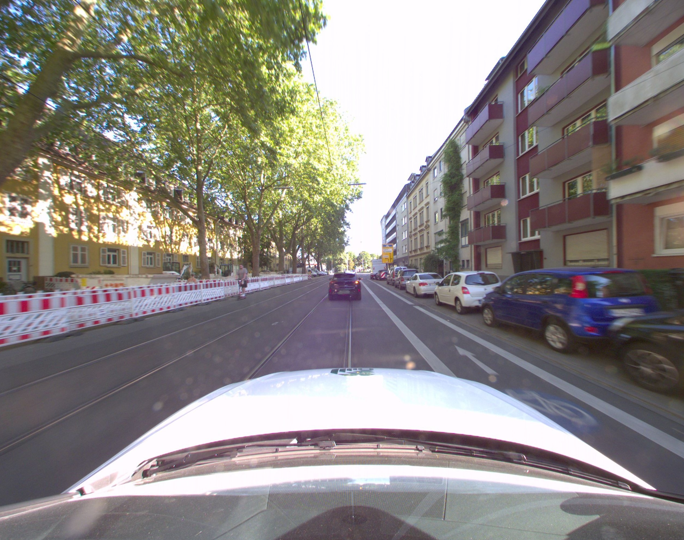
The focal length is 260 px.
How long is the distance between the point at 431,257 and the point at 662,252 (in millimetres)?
19616

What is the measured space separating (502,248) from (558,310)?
16.0 metres

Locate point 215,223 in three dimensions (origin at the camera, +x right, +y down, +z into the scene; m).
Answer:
(-20.42, -7.53, 43.41)

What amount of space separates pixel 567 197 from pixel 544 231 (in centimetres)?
208

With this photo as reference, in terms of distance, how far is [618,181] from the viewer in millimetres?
8676

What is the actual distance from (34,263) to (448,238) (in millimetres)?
32728

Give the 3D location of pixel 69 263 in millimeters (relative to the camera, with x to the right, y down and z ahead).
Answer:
(-21340, -525, 21263)

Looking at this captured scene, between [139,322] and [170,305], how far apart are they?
2181mm

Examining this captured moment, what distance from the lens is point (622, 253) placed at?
32.1 ft

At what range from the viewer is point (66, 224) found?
21109 millimetres

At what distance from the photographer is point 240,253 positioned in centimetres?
5389

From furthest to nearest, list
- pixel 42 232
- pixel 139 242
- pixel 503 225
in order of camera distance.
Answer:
pixel 139 242 > pixel 42 232 > pixel 503 225

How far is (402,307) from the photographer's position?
10693mm

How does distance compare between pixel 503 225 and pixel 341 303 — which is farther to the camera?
pixel 503 225

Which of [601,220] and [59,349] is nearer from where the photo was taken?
[59,349]

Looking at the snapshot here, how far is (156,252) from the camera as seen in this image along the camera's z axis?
30405 mm

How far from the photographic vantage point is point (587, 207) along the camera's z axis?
34.2 feet

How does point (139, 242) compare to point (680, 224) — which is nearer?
point (680, 224)

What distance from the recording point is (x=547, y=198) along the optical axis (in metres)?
14.2

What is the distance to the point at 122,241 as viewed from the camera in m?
26.1

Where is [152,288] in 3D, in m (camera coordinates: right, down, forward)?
(-7.01, 0.69, 9.98)

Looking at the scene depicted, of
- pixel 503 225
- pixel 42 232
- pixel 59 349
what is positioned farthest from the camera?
pixel 42 232

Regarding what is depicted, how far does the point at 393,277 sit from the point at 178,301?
1760cm
